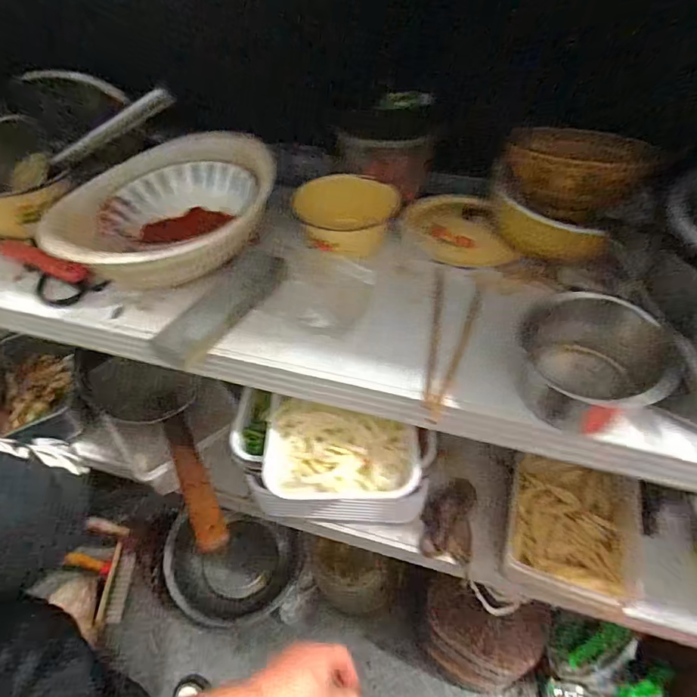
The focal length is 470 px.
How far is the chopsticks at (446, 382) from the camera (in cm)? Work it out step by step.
Edge pixels: (439, 267), (433, 424)
Physical span ≈ 18.7 cm
Apparent span = √((439 − 433)² + (424 − 267)²) = 157 px
Distance from the camera = focal length × physical span ÷ apparent span = 470 × 18.7 ÷ 157 = 56.0 cm
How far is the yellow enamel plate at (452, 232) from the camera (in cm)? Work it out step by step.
Edge pixels: (403, 213), (518, 257)
Physical span ≈ 17.5 cm
Apparent span = √((518 − 403)² + (257 − 213)²) = 123 px
Distance from the camera = focal length × physical span ÷ apparent span = 470 × 17.5 ÷ 123 = 66.9 cm
